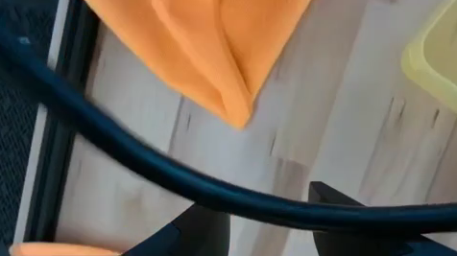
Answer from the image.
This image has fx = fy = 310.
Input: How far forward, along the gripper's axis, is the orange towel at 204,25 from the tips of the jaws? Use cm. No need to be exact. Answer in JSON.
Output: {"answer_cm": 18}
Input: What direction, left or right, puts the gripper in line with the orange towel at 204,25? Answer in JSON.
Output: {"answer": "left"}
